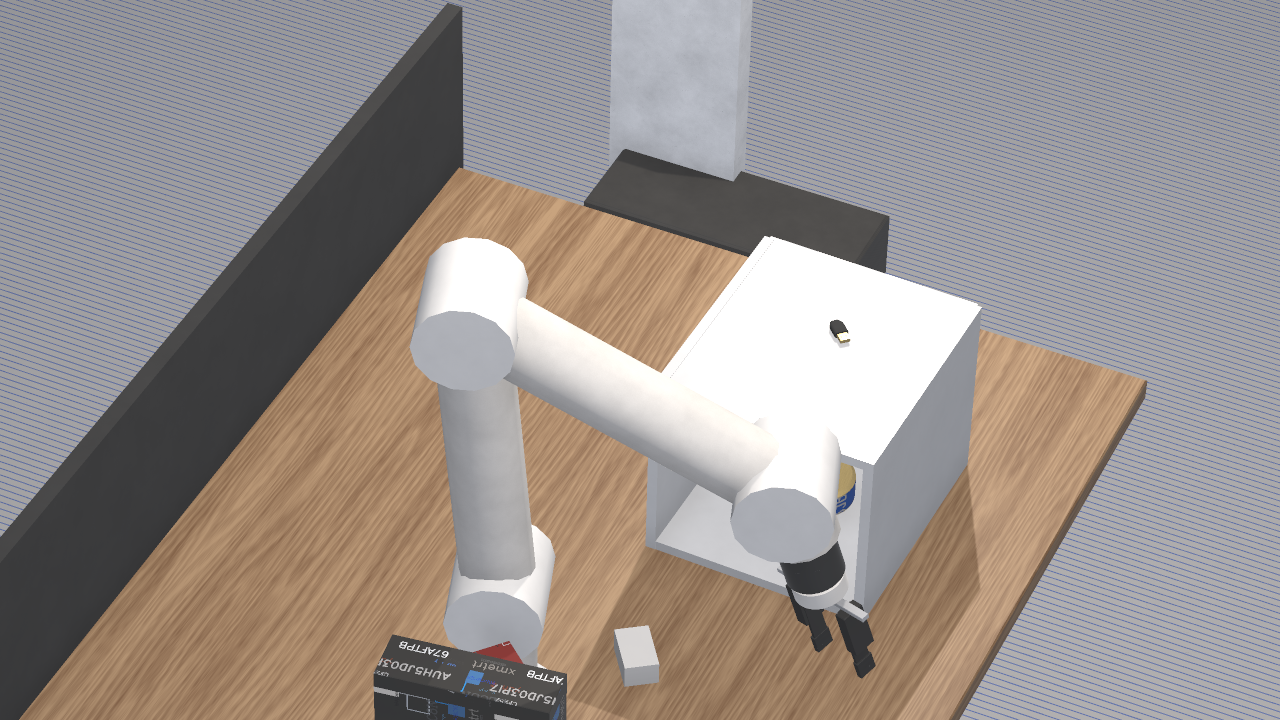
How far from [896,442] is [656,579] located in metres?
0.337

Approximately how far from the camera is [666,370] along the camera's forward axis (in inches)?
197.11

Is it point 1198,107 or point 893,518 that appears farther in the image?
point 1198,107

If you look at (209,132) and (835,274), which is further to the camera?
(209,132)

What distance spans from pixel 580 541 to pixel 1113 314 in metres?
1.937

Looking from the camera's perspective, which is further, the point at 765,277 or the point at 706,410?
the point at 765,277

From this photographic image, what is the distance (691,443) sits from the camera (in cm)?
458.0

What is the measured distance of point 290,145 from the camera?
7.162 meters

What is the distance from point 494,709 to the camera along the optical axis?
4.554 m

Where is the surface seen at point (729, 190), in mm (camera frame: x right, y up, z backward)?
(120, 227, -6131)

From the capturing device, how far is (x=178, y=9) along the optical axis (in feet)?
24.353

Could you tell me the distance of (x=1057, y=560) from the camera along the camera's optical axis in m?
6.486

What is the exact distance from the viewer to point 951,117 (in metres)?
7.250

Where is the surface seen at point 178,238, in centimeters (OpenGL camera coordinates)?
(-70.5, 18.6, -698.5)

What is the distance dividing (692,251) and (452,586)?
88.4 centimetres

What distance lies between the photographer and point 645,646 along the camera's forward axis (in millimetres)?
4979

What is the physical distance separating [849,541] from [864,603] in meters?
0.118
